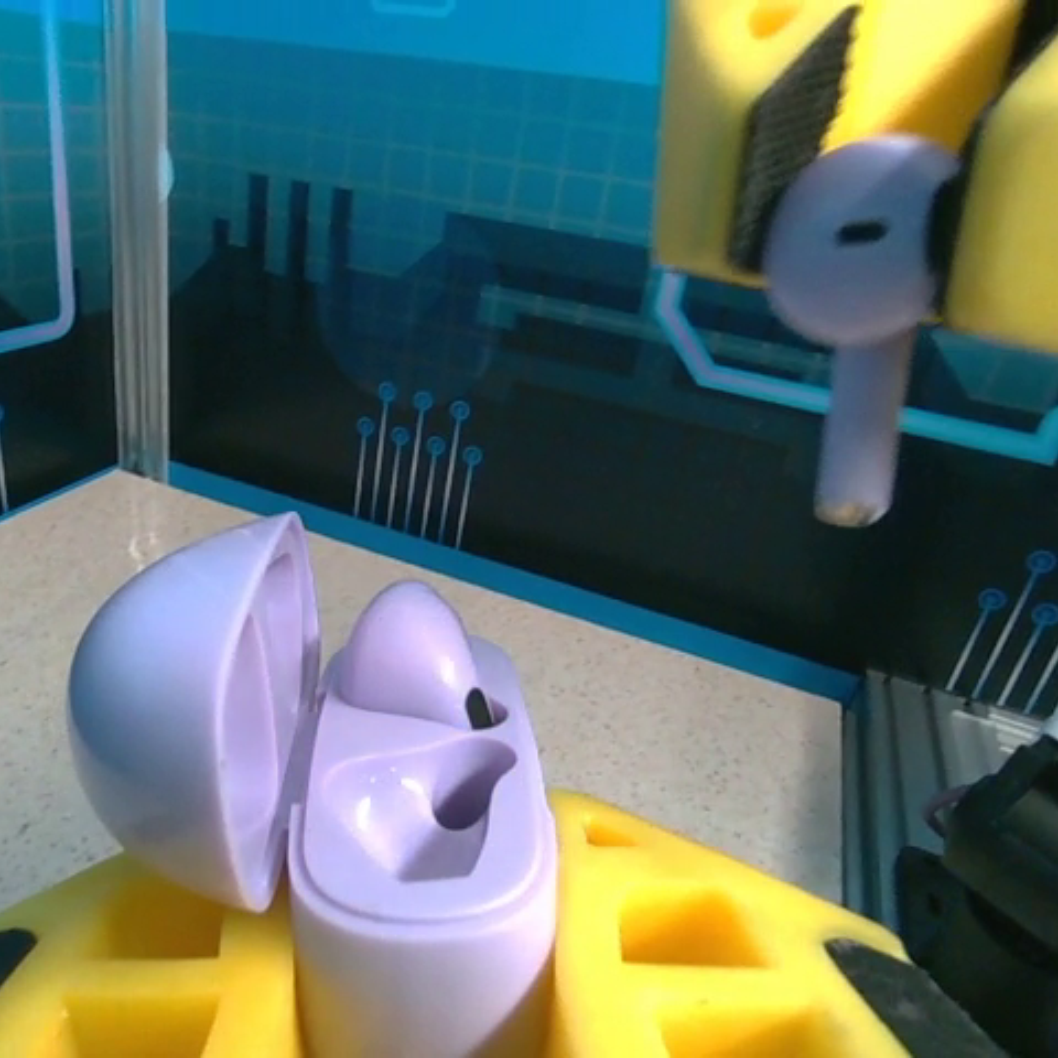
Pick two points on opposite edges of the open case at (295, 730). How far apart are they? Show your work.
Actual span ≈ 4.2 cm
Edge pixels: (144, 571), (544, 993)
Span in the image = √((544 − 144)² + (993 − 571)²) = 581 px
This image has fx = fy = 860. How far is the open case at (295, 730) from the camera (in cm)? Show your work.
Distance from the camera = focal length × actual span ÷ span in the image = 860 × 4.2 ÷ 581 = 6.2 cm
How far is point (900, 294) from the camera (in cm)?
6.3
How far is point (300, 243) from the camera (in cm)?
77.3
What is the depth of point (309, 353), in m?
0.812
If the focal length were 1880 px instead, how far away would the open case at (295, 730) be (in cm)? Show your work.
Distance from the camera = focal length × actual span ÷ span in the image = 1880 × 4.2 ÷ 581 = 13.6 cm
